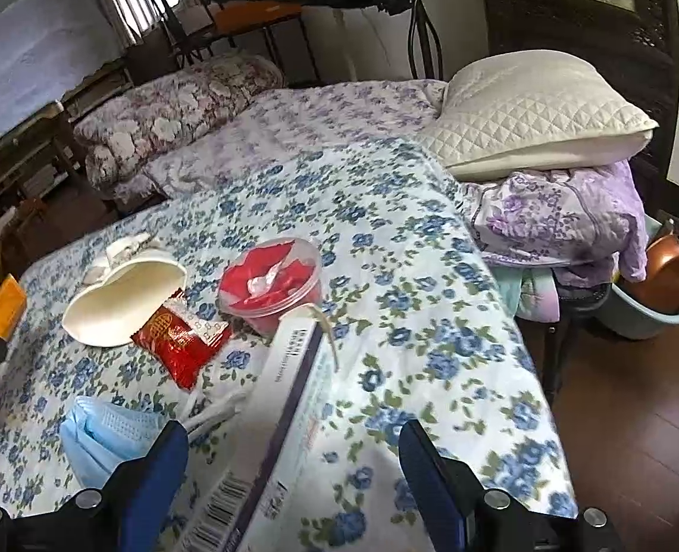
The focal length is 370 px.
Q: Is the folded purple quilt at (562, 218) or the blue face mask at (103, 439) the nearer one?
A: the blue face mask
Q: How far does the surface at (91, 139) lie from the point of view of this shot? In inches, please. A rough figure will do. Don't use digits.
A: forty-one inches
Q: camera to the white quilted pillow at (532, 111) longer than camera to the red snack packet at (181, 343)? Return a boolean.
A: true
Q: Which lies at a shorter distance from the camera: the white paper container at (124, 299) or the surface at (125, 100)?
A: the white paper container at (124, 299)
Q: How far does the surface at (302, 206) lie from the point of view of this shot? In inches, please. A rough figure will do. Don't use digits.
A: eleven inches
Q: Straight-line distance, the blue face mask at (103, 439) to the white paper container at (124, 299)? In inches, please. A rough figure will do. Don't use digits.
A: four inches
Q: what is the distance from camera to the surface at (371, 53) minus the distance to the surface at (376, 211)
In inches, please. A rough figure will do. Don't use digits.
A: forty-one inches
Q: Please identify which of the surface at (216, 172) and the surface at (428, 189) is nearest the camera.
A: the surface at (428, 189)
